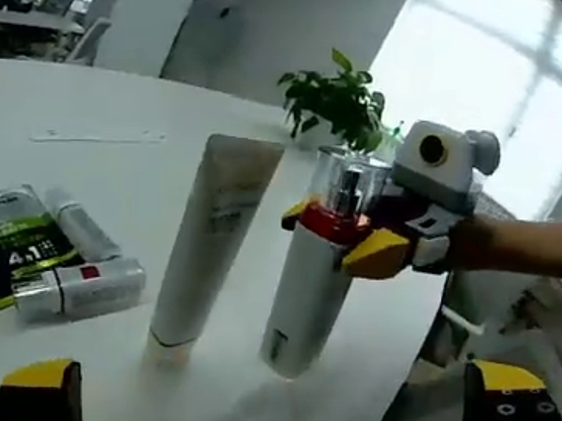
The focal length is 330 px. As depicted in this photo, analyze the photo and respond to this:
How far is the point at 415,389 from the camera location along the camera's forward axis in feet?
1.040

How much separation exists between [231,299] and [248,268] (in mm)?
66

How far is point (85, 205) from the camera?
1.129 feet

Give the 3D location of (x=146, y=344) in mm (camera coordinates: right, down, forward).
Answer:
(-110, 110, 237)

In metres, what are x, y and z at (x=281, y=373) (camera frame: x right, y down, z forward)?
(0.000, 0.123, 0.226)

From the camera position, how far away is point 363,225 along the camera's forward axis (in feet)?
0.634

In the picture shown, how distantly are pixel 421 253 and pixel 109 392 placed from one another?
0.242 metres

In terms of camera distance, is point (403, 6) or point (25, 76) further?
point (403, 6)

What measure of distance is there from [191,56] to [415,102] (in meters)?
2.507

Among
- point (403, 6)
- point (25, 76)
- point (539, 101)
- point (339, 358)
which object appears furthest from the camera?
point (403, 6)

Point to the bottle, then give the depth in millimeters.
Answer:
(307, 290), 199 millimeters

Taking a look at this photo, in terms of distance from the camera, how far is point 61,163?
389 mm

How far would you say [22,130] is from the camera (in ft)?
1.319

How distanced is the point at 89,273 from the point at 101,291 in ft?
0.060

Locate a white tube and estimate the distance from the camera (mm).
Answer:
(206, 243), 172 mm

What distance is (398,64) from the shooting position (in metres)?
2.353

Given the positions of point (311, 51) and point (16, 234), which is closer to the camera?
point (16, 234)

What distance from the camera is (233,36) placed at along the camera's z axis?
121.08 inches

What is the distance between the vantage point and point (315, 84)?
1.038m
